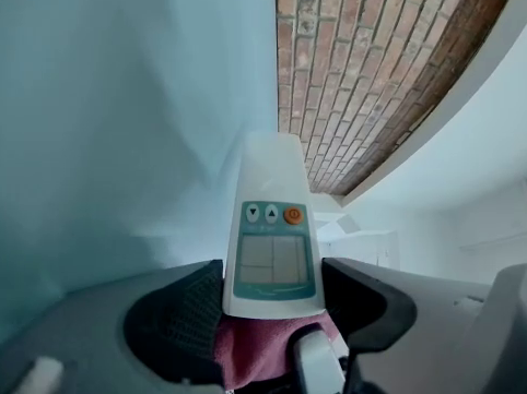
To grasp the remote seen at (271, 234), what opening width is needed? Use a full sentence. -> For the remote seen at (271, 234), the width is 50 mm.
Checking: how far is the remote seen at (271, 234) from my camera right now? Use a full sentence. -> The remote seen at (271, 234) is at a depth of 94 mm.
